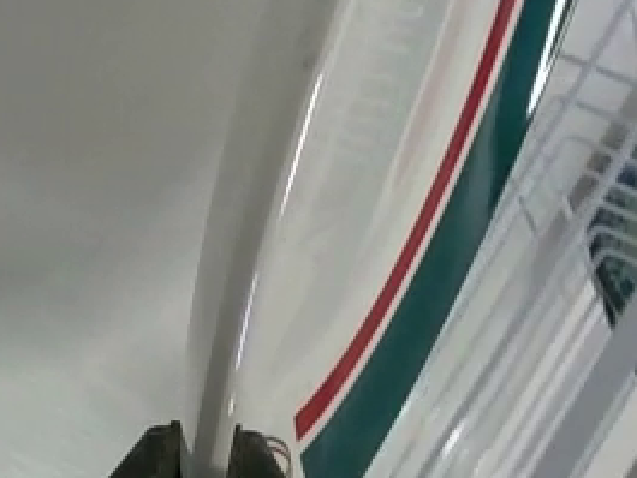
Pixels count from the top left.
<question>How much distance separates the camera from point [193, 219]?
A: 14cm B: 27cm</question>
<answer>B</answer>
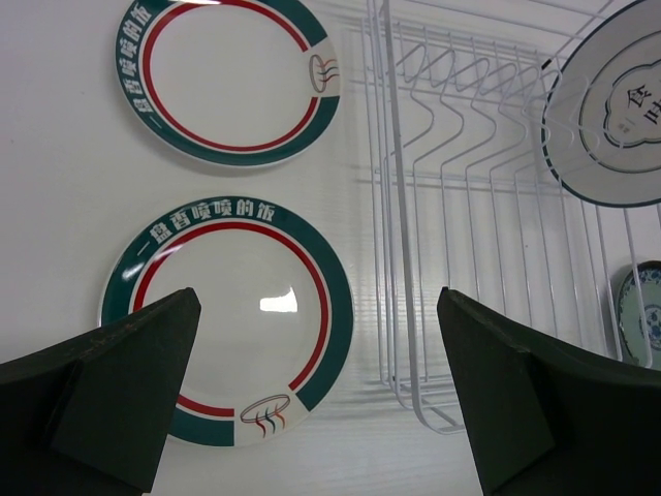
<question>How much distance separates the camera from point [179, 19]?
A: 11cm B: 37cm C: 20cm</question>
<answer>B</answer>
